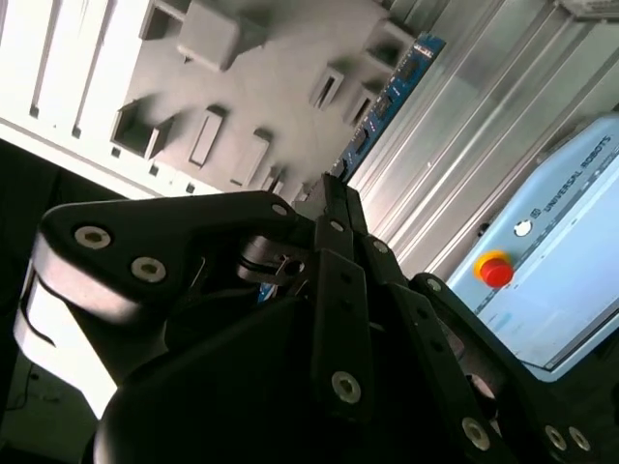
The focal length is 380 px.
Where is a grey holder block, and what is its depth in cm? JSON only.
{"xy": [327, 86], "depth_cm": 32.4}
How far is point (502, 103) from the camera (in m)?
0.353
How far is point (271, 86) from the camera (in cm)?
34.1
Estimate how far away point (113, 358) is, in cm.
6.8
